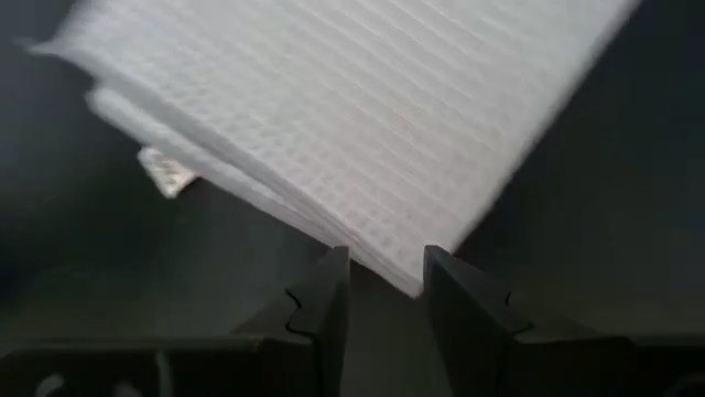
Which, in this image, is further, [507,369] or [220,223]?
[220,223]

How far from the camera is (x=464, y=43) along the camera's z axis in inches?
5.84

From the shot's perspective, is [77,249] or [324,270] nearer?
[324,270]

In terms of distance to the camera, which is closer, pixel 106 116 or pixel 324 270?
pixel 324 270

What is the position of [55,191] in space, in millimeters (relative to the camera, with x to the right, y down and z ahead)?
(-148, -5, 174)

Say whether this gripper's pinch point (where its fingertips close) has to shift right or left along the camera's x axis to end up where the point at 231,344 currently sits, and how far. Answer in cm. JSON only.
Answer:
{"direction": "left", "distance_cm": 2.2}

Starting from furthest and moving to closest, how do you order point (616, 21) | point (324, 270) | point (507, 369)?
point (616, 21), point (324, 270), point (507, 369)

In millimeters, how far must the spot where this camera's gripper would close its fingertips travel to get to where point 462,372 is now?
39

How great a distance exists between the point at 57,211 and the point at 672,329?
290 millimetres

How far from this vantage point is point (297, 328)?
6.0 cm

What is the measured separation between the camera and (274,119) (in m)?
0.160

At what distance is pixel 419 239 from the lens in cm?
15.3

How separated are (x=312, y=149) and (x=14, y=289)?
6.76 inches

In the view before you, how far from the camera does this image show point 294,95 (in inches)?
6.23

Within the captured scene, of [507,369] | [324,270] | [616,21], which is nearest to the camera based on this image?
[507,369]

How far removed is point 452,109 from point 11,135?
0.212 m

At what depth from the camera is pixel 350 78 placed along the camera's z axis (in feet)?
0.508

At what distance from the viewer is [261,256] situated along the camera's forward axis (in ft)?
0.544

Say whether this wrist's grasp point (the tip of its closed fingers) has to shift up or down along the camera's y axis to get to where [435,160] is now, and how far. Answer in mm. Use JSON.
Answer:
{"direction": "up", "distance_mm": 37}

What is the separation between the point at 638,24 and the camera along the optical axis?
0.143 metres

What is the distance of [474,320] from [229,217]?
127mm

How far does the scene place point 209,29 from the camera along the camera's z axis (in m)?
0.160

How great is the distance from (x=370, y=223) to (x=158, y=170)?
10.3 centimetres

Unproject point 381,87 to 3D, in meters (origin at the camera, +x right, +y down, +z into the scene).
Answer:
(0.011, -0.049, 0.153)

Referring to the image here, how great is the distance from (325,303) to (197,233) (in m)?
0.121

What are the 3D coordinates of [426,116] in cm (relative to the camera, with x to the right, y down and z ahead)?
(3.0, -3.6, 15.2)

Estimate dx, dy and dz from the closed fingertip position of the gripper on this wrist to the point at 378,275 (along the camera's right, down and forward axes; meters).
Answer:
(0.000, 0.014, 0.053)
